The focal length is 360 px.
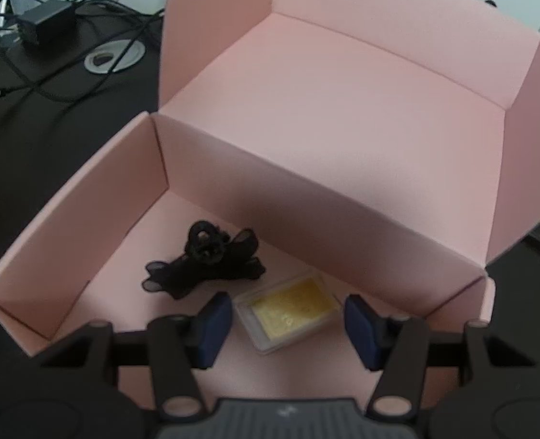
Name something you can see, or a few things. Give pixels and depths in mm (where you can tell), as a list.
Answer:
- yellow card [290,313]: 167 mm
- black lace hair tie [206,260]
- pink cardboard box [331,158]: 150 mm

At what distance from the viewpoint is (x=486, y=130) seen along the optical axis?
0.16 meters

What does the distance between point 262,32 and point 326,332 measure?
0.17 metres

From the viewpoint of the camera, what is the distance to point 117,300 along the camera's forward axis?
16.6 cm

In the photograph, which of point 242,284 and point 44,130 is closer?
point 242,284

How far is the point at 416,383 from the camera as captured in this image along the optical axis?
61mm

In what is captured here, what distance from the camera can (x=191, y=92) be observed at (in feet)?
0.54

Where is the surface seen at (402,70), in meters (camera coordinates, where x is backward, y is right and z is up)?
(-0.178, 0.074, 0.084)

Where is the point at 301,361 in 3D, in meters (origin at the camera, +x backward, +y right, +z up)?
(-0.158, 0.015, -0.067)

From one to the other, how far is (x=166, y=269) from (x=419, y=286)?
0.383 ft

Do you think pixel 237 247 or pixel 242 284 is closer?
pixel 237 247

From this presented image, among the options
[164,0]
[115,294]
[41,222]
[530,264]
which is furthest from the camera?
[164,0]

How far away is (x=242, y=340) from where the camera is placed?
16.1cm

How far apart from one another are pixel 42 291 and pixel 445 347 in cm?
15.5

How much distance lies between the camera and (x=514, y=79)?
0.16 metres

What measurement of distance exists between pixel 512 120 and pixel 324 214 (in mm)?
121

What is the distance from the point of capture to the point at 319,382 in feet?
0.50

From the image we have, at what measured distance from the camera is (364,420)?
5.2 cm
